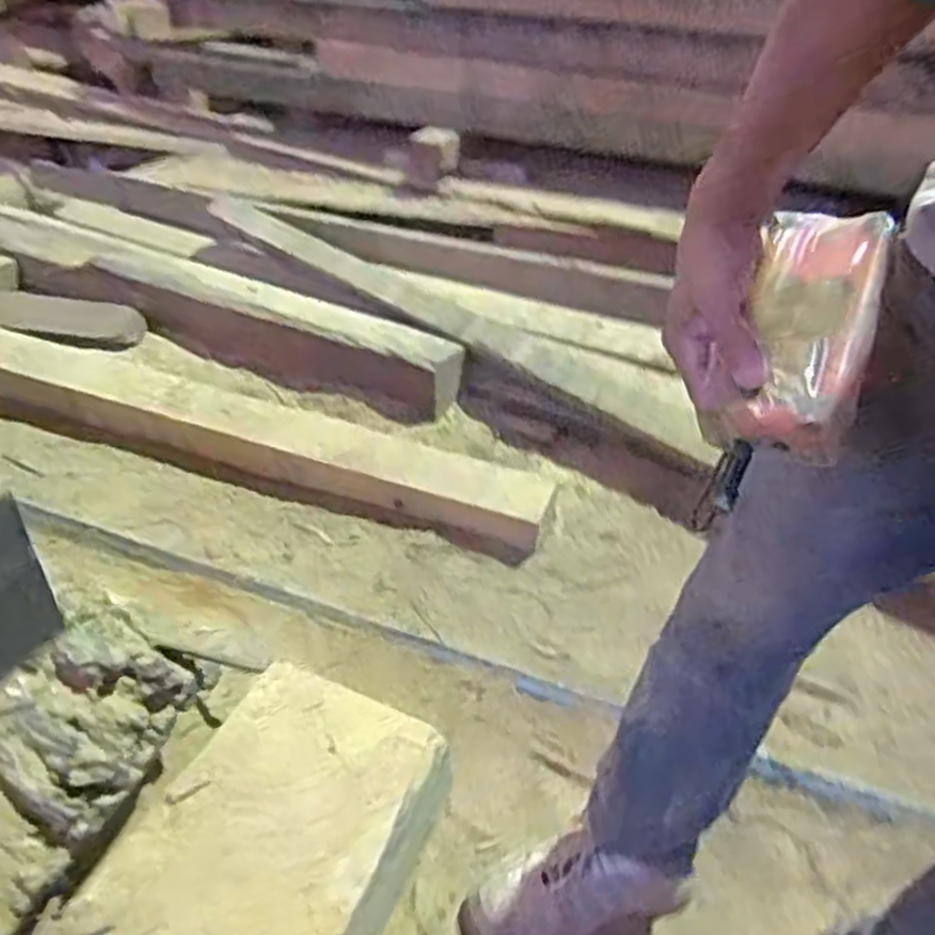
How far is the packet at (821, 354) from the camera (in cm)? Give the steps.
Edge pixels: (869, 212), (817, 465)
Physical size ≈ 15.8 cm
Size in pixels = √((869 − 817)² + (465 − 212)²) = 258 px
Focal length ≈ 810 px
Depth = focal length × physical size / size in pixels = 810 × 15.8 / 258 = 49.6 cm
